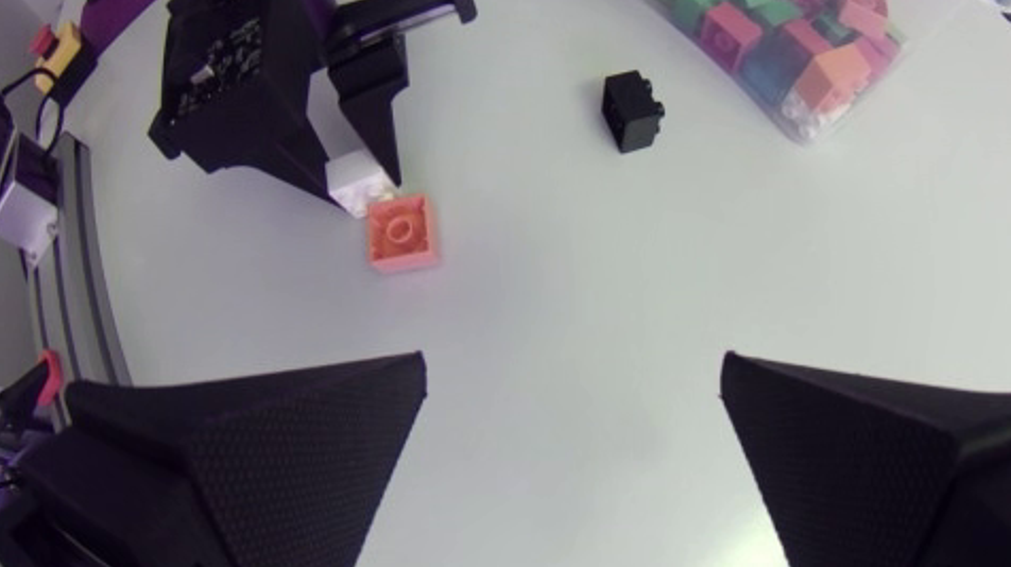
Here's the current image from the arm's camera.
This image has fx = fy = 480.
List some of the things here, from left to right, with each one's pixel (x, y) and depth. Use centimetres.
pink toy brick: [402, 232]; 23.0 cm
black toy brick: [631, 113]; 23.6 cm
pink toy brick: [727, 35]; 25.7 cm
pink toy brick: [801, 32]; 20.5 cm
pink toy brick: [833, 79]; 20.8 cm

